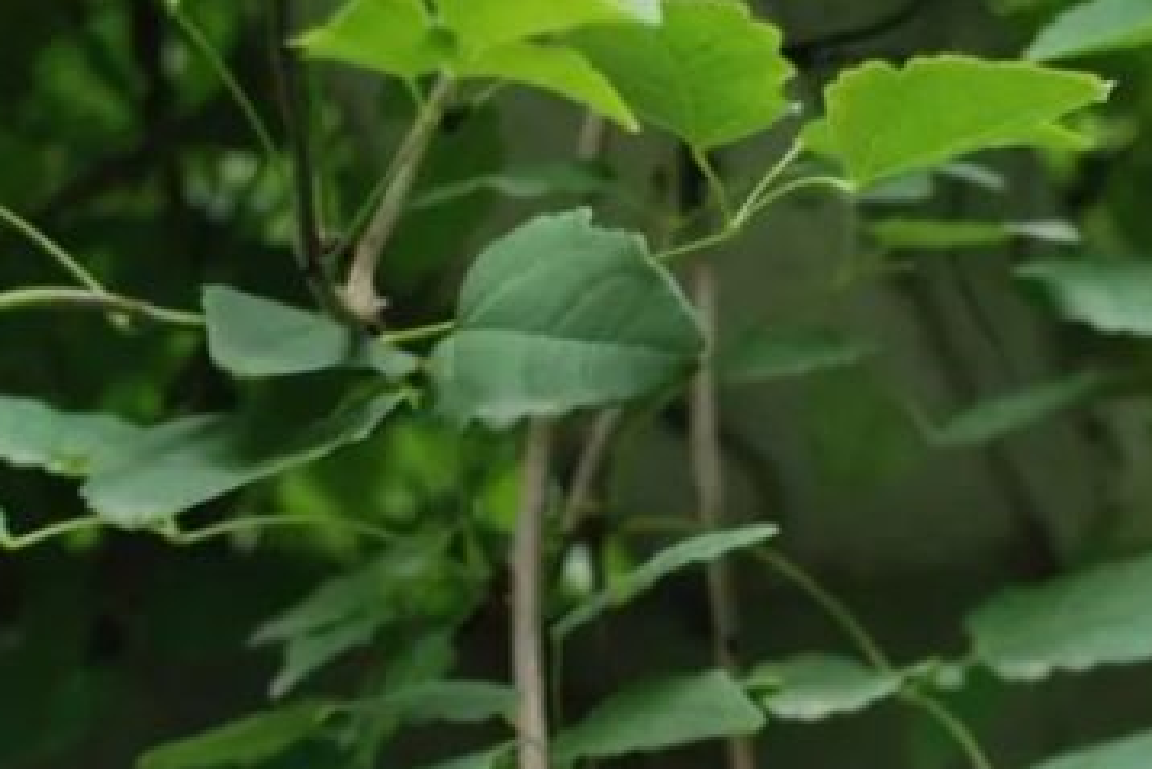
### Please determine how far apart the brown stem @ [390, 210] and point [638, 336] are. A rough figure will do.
0.04 metres

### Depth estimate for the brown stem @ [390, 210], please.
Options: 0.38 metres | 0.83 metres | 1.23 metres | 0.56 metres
0.83 metres

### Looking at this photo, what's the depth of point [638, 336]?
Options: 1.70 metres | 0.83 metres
0.83 metres

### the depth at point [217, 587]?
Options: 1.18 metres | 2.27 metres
1.18 metres

